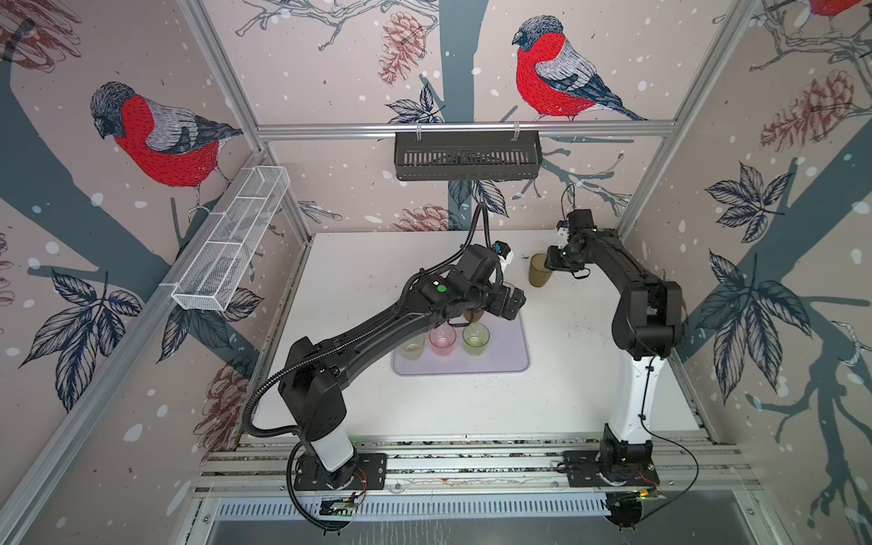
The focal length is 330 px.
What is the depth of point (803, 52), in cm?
60.8
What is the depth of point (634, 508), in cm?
70.9
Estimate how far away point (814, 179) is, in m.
0.58
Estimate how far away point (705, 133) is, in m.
0.91
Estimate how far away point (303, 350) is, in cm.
44.9
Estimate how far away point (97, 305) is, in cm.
53.9
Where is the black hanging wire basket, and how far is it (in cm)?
(515, 155), 95.2 cm
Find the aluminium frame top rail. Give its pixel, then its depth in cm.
(266, 131), 93.5 cm
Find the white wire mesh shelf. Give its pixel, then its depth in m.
(213, 274), 0.724 m
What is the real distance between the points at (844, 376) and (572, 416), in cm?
48.7
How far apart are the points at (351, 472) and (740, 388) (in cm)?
88.6
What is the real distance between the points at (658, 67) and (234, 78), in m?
1.08
